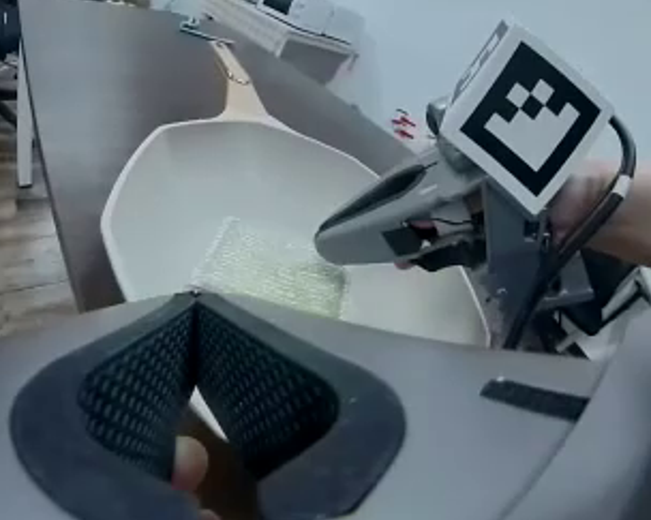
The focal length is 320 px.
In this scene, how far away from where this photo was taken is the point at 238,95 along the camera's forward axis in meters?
0.33

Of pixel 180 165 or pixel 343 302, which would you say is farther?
pixel 343 302

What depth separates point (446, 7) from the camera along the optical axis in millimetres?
2129

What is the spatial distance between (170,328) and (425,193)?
0.16 m

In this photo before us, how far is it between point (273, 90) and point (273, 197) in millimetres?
469

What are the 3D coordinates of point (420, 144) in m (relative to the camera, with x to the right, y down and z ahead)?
(0.693, -0.751, 2.268)

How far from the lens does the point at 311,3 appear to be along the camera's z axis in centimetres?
179.3

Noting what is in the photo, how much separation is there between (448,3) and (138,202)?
9.542 ft

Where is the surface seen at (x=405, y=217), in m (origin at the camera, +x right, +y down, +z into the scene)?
(0.047, -0.023, 0.202)

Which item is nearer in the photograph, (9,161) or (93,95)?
(93,95)

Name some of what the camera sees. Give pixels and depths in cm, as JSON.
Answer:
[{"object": "pan", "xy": [210, 191], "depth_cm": 30.9}]

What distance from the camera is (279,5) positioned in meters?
1.84

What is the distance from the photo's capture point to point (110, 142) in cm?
30.6

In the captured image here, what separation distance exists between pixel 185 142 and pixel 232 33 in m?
1.01

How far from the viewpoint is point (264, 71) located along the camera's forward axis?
0.78m

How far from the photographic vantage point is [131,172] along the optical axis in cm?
18.3

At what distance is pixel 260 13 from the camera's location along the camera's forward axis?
6.043 ft

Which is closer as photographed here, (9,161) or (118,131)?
(118,131)
